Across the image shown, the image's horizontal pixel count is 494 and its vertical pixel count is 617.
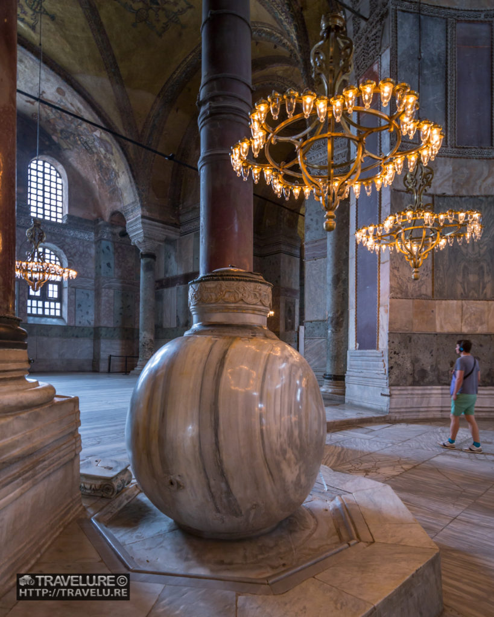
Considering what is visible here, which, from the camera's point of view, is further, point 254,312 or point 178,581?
point 254,312

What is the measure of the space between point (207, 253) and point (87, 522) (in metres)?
3.63

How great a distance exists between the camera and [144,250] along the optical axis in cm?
1572

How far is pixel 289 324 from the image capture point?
16.9 metres

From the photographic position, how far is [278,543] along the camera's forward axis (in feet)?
5.49

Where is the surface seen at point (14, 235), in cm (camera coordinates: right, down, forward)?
(-112, -35, 185)

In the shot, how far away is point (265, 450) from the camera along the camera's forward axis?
1.50m

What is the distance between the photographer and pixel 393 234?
6375mm

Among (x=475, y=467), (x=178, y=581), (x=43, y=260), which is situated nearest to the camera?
(x=178, y=581)

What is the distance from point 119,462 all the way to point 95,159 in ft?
54.1

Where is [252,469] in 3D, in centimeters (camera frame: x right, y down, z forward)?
(2, 62, 149)

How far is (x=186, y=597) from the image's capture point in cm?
130

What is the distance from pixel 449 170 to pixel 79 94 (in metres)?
12.8

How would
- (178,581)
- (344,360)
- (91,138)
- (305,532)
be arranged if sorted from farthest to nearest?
(91,138) > (344,360) > (305,532) > (178,581)

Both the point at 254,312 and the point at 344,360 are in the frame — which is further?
the point at 344,360

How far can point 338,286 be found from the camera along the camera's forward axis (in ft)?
27.8

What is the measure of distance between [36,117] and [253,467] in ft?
61.6

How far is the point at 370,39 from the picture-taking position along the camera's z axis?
776 cm

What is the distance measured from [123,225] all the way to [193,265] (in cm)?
482

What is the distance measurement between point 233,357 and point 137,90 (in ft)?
51.1

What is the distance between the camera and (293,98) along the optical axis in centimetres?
461

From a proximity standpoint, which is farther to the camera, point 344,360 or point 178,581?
point 344,360

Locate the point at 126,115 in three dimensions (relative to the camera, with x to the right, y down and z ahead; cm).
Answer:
(-449, -720, 1434)
